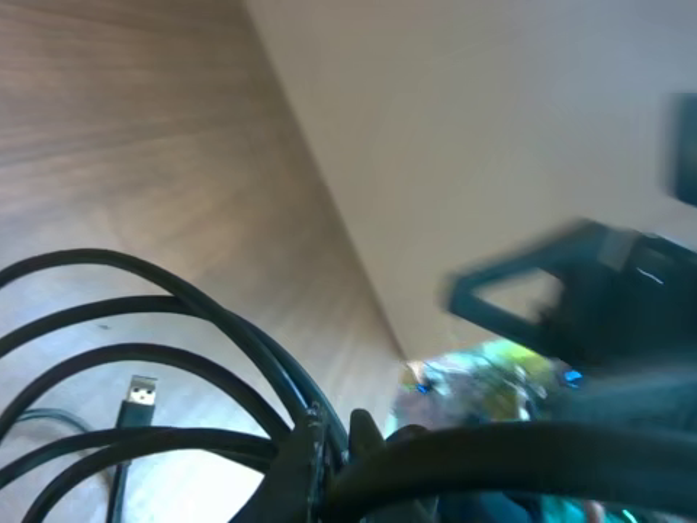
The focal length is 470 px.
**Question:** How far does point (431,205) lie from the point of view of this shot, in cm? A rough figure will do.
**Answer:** 81 cm

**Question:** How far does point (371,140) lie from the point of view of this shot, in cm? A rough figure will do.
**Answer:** 79 cm

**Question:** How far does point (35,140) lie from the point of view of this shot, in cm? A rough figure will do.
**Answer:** 35 cm

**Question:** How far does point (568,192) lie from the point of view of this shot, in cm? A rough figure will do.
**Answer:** 75 cm

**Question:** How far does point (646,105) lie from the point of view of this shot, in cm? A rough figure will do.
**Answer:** 67 cm

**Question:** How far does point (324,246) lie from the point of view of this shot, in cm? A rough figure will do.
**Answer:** 76 cm

